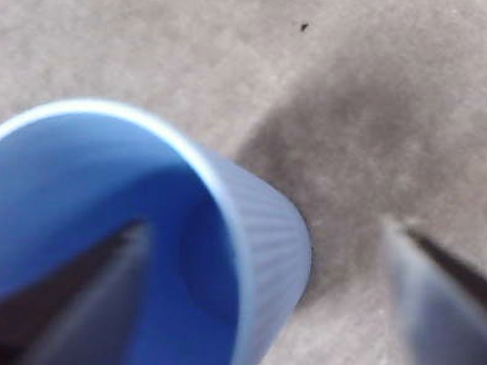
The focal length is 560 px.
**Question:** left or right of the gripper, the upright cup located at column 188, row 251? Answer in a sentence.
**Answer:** Relative to the end effector, the upright cup located at column 188, row 251 falls on the left.

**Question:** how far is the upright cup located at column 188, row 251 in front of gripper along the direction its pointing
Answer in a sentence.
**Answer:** Ignoring sideways offset, the upright cup located at column 188, row 251 is ahead of the fingertips along the tool axis by 7.4 cm.

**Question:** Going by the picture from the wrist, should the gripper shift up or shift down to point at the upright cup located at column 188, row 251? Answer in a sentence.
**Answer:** To line up on the upright cup located at column 188, row 251, the camera view shows the gripper should go down.

